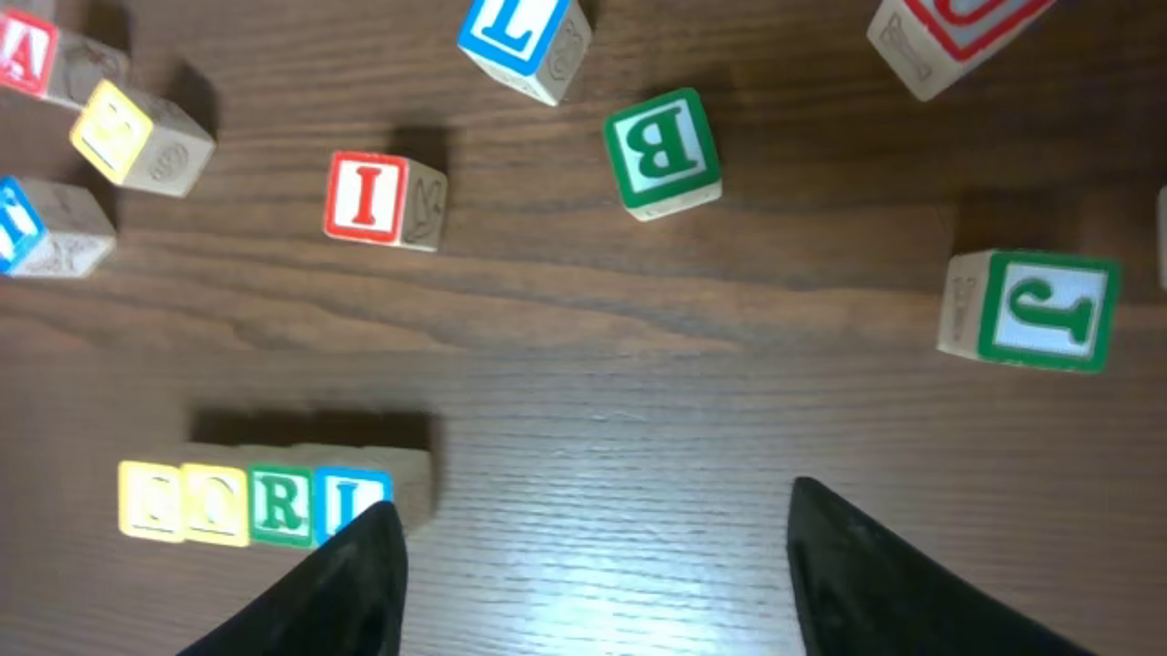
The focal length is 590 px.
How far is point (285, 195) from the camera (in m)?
0.24
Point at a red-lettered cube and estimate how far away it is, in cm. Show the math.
Pixel: (387, 190)
Edges: (329, 193), (443, 207)
Apparent size = sqrt((443 - 329)**2 + (207 - 193)**2) = 115 px
Physical size ~ 4.0 cm
Distance from the camera = focal length * physical size / apparent size = 590 * 4.0 / 115 = 20.5 cm
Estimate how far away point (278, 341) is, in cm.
24.8
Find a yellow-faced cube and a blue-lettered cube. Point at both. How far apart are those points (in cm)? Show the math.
Yellow-faced cube: pixel (152, 518), depth ~ 22.8 cm
Blue-lettered cube: pixel (59, 237), depth ~ 24.2 cm
Gap in the image plane ~ 12.2 cm
Depth gap = 24.2 - 22.8 = 1.4 cm
Straight-line distance = sqrt(gap in the image plane**2 + depth gap**2) = sqrt(12.2**2 + 1.4**2) = 12.3 cm
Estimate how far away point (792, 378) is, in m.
0.20
